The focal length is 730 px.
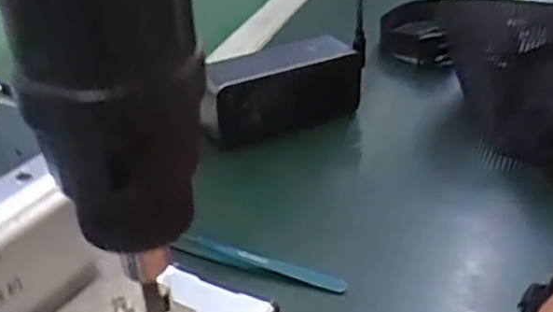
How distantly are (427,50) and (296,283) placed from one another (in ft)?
1.09

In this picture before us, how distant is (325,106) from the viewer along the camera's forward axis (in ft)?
1.92

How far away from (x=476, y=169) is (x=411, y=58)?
16.1 cm

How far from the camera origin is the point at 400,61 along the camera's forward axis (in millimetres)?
681

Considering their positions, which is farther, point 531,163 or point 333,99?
point 333,99

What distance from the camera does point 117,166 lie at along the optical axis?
0.12 meters

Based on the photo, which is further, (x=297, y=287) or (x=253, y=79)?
(x=253, y=79)

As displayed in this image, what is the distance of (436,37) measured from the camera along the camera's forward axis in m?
0.69

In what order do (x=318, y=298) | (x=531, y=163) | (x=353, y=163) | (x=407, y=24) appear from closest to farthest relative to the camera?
(x=318, y=298), (x=531, y=163), (x=353, y=163), (x=407, y=24)

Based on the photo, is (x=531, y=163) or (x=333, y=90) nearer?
(x=531, y=163)

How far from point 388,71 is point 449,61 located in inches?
2.15

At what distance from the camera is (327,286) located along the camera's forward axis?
42.3 cm

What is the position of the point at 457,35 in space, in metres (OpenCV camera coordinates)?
(0.165, -0.110, 0.674)

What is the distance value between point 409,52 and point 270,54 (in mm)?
167

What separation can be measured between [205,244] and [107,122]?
338 mm

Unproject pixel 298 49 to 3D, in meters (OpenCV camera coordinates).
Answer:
(0.018, -0.085, 0.589)

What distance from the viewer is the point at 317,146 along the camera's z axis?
0.58 metres

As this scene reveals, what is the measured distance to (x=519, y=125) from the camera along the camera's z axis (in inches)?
20.33

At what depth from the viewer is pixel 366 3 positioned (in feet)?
2.33

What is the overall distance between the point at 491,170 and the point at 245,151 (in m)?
0.19

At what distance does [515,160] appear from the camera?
530mm

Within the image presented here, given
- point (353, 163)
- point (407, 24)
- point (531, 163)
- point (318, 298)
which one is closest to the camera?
point (318, 298)

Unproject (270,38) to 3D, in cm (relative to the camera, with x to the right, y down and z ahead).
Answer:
(-0.6, -12.4, 77.4)
